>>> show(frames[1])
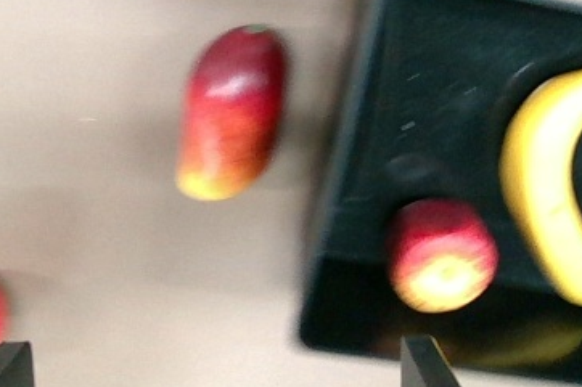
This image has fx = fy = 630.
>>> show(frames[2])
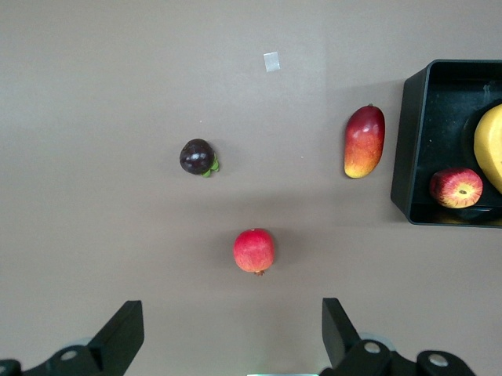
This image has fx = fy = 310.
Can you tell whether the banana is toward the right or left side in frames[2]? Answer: Right.
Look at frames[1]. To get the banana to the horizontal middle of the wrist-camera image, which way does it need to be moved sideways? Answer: Left.
